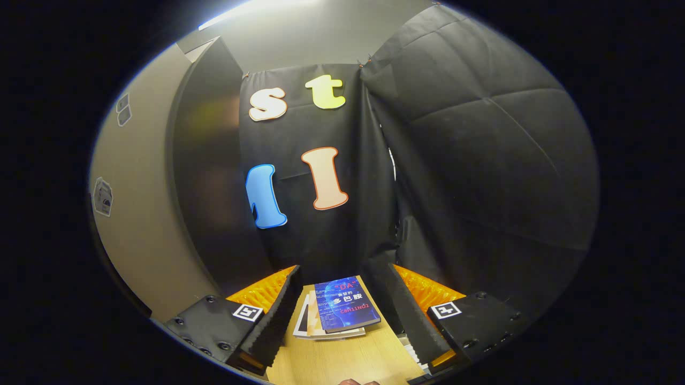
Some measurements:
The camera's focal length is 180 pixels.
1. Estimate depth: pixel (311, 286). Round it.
Around 28 inches.
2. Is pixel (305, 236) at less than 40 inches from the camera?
Yes.
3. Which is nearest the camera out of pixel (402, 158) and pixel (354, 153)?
Pixel (402, 158).
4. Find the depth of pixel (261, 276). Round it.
Around 16 inches.
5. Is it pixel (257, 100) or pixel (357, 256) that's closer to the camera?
Pixel (257, 100).
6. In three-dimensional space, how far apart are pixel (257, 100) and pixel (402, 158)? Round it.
Around 28 inches.
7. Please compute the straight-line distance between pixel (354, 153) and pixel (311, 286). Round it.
Around 29 inches.
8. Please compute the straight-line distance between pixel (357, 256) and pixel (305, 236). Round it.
Around 12 inches.
